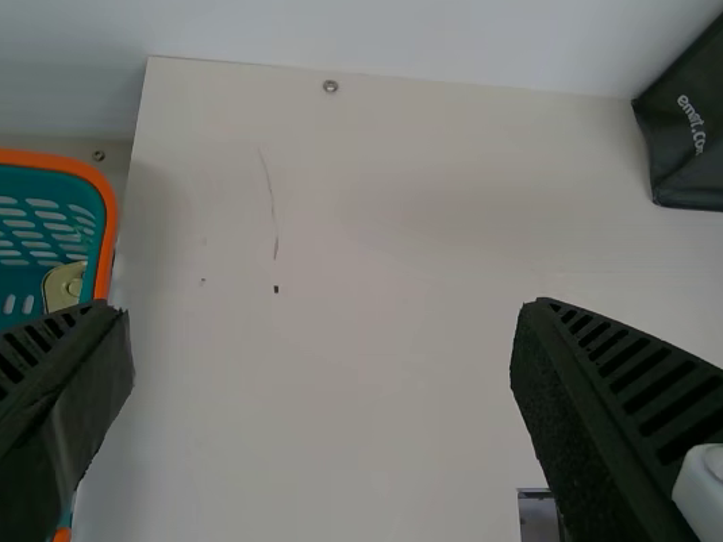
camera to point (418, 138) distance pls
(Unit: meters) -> It's roughly 0.499 meters from the lens.
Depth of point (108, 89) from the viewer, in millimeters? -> Its depth is about 526 millimeters.
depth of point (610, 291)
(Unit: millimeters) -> That's 472 millimeters.
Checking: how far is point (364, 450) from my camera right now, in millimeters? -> Its depth is about 393 millimeters.
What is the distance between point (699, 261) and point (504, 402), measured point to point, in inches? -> That's roughly 9.7 inches.
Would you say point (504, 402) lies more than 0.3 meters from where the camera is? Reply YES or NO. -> YES.
